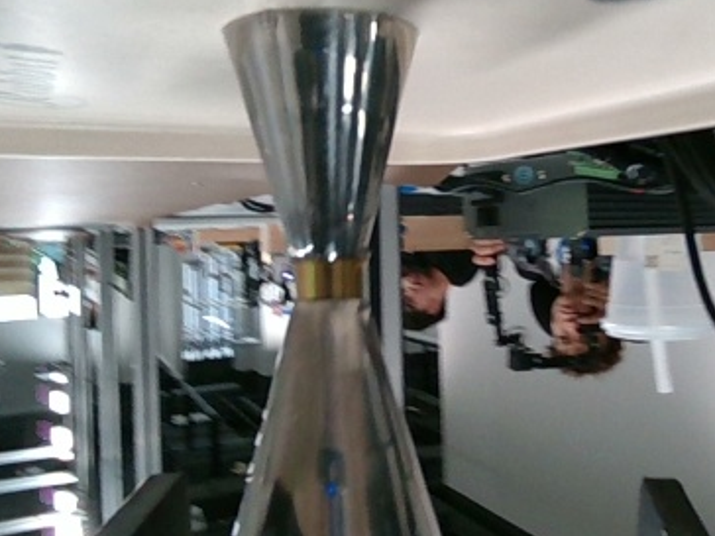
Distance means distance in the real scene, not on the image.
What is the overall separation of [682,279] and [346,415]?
698 millimetres

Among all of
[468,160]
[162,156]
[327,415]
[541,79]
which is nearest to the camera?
[327,415]

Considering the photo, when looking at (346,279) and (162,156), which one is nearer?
(346,279)

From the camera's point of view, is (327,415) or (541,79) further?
(541,79)

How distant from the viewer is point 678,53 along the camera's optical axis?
0.577 ft

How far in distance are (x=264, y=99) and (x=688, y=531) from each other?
0.112 m

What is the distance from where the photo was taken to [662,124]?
0.733 feet

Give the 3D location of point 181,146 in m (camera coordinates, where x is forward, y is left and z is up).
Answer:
(0.295, 0.065, 0.046)

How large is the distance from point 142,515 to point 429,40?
0.110 metres

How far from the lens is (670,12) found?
143mm

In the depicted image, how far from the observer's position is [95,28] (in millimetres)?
158

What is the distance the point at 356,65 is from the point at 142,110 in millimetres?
126

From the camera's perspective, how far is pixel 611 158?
360 millimetres

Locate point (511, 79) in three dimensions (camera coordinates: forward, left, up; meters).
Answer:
(0.210, -0.044, 0.053)

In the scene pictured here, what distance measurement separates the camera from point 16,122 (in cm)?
26.7

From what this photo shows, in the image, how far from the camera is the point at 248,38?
0.497 feet

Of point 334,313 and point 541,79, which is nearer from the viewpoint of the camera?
point 334,313

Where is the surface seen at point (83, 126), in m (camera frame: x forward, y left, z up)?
(0.278, 0.094, 0.050)

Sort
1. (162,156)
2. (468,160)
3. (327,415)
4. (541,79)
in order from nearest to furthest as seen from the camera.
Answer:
(327,415) → (541,79) → (162,156) → (468,160)

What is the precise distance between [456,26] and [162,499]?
0.108 metres

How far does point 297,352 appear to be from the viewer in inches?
6.04

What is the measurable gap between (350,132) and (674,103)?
0.383ft

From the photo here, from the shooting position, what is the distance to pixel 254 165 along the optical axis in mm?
472
